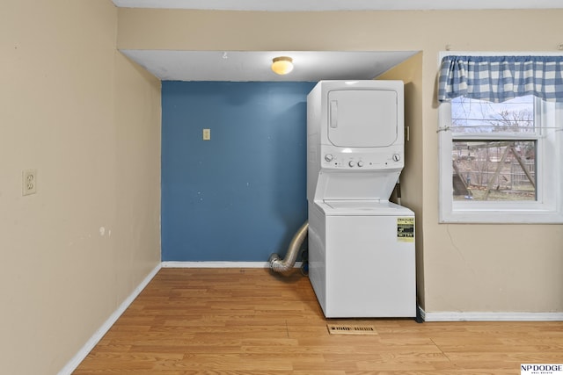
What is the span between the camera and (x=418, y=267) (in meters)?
2.22

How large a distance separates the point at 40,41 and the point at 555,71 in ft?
9.91

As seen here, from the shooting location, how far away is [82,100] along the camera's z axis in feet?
5.69

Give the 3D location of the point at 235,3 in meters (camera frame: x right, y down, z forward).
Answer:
(-0.31, -1.25, 2.07)

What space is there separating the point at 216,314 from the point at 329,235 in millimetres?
1000

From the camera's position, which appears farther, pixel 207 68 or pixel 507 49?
pixel 207 68

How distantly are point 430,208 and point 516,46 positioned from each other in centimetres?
126

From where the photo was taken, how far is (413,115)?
228 centimetres

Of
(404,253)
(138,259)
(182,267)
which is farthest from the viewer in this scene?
(182,267)

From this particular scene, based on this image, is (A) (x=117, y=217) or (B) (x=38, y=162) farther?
(A) (x=117, y=217)

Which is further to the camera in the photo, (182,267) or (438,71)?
(182,267)

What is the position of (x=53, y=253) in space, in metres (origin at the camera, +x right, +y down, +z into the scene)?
(-1.12, 0.32, 1.50)

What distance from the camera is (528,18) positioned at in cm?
212

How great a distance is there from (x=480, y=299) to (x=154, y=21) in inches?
119

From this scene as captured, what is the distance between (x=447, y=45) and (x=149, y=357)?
2.76 metres

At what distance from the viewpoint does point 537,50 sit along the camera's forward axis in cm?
212

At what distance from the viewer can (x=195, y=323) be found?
2.10 m

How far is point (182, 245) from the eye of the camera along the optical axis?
320cm

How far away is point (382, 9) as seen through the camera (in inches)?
85.0

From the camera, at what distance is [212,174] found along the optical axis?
3.16 meters

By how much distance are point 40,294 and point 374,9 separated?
259 cm

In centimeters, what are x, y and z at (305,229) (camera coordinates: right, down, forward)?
(23, 41, 296)

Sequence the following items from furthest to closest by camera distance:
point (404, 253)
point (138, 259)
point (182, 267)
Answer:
point (182, 267)
point (138, 259)
point (404, 253)
